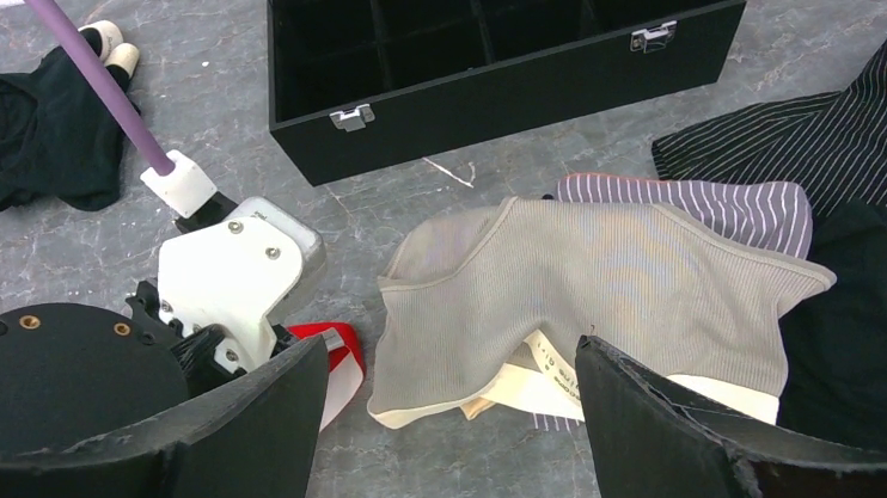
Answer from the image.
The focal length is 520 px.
(1) Would turning the camera right swing it away from or toward the black garment at pixel (x=866, y=142)?
Solution: toward
(2) To move the grey ribbed cloth at pixel (x=618, y=274) toward the middle of the image, do I slide it right or left?
Solution: left
(3) If this image were projected onto a see-through screen, is the grey ribbed cloth at pixel (x=618, y=274) on the left or right for viewers on the projector's side?
Solution: right
(4) If the black garment at pixel (x=866, y=142) slid sideways at a constant speed, which way, left or right, would get it out of the photo sooner?
Solution: right
